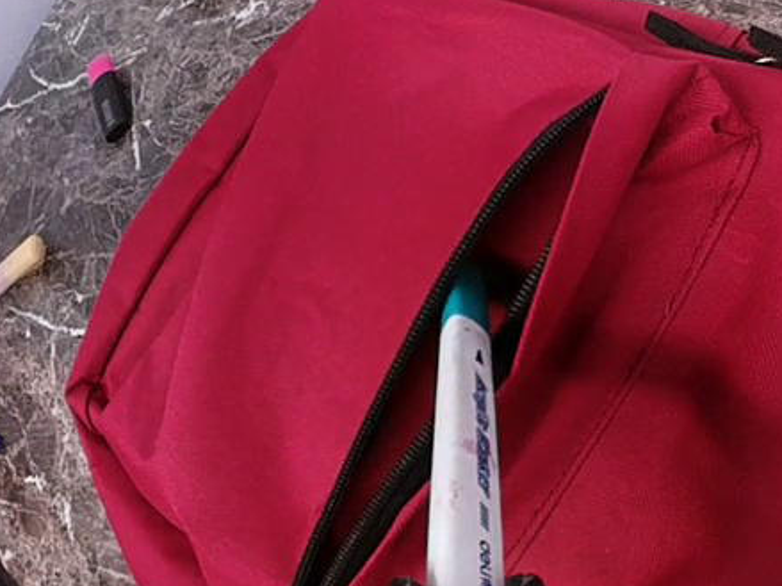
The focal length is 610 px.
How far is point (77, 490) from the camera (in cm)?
32.8
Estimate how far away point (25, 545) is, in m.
0.334
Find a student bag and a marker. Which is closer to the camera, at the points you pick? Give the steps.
Student bag: pixel (763, 398), depth: about 13.9 cm
Marker: pixel (465, 469), depth: about 10.6 cm
Comparison: 10.6 < 13.9
Closer: marker
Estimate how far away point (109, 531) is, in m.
0.310
